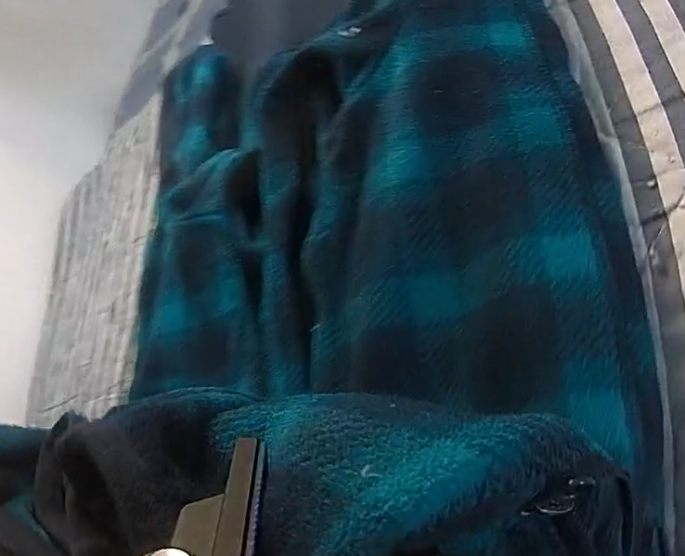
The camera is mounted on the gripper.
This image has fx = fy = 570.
[request] From the camera, how far is the spot at x=91, y=63? (in cm) A rough figure will do.
[reply] 72 cm.
[request] The spot at x=294, y=520 — depth? (in cm) A rough figure will do.
[reply] Roughly 10 cm.
[request] I need to know if the spot at x=308, y=312 is closer than 50 cm to the camera. Yes or no?
[reply] yes
[request] How far does the spot at x=528, y=549 lie from the point of view of this shot? (in cm) A rough figure will do.
[reply] I'd estimate 11 cm.
[request] From this vantage point, how far off is the spot at x=526, y=446? (in cm) A rough figure will do.
[reply] Looks like 10 cm.
